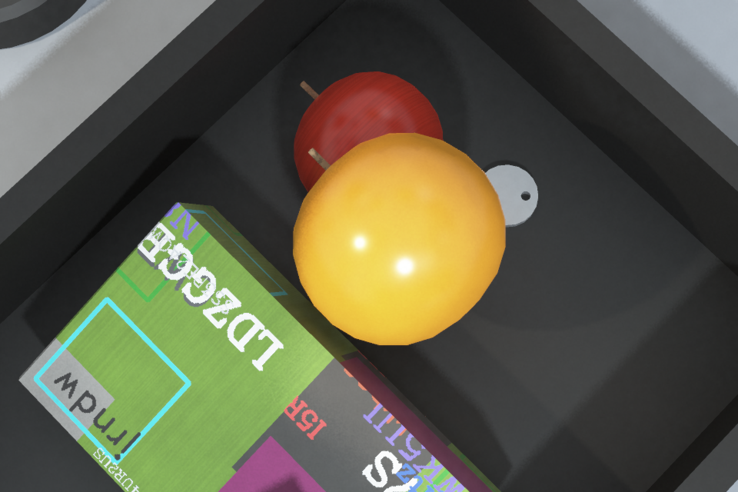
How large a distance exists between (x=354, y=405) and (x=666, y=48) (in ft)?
0.724

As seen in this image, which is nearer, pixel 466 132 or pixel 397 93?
pixel 397 93

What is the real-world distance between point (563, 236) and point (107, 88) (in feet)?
0.670

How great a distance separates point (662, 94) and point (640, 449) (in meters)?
0.145

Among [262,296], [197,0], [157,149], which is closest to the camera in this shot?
[262,296]

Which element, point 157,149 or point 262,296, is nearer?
point 262,296

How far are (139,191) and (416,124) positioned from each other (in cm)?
12.6

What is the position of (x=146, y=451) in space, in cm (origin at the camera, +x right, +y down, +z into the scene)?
(-8.3, 7.7, 53.5)

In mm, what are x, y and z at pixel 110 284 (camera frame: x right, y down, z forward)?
(-97, 15, 538)

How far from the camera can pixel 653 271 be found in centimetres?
59.4

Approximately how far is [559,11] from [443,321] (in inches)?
5.18

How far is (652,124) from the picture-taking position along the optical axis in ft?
1.780

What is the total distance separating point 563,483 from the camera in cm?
57.5

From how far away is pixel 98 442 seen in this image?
1.767 ft

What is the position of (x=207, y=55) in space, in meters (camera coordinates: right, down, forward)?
(-0.061, -0.072, 0.542)

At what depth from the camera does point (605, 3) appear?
62.4 centimetres

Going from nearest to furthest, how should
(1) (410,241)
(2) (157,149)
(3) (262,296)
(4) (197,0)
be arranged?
1. (1) (410,241)
2. (3) (262,296)
3. (2) (157,149)
4. (4) (197,0)

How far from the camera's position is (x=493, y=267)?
0.503 meters

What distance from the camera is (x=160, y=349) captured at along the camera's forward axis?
534 mm

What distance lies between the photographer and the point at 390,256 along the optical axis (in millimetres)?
480

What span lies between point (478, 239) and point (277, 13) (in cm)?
13.9

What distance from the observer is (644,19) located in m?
0.622

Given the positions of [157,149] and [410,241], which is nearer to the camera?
[410,241]
